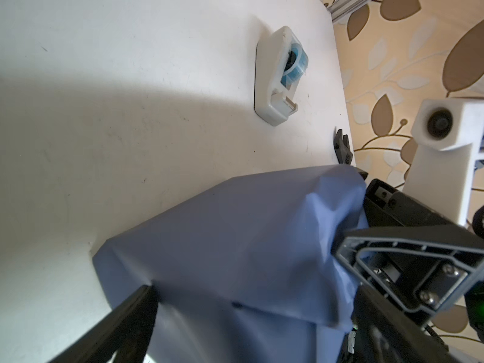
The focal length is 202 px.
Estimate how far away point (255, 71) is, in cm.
29.0
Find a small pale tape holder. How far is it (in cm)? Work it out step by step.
Position in the image: (276, 79)
Opposite edges: (255, 74), (300, 76)
Apparent span = √((300 − 255)² + (76 − 74)²) = 45 px
True span ≈ 6.4 cm
Depth = focal length × true span ÷ apparent span = 202 × 6.4 ÷ 45 = 28.7 cm
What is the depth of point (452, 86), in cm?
50.2
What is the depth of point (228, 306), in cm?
7.9
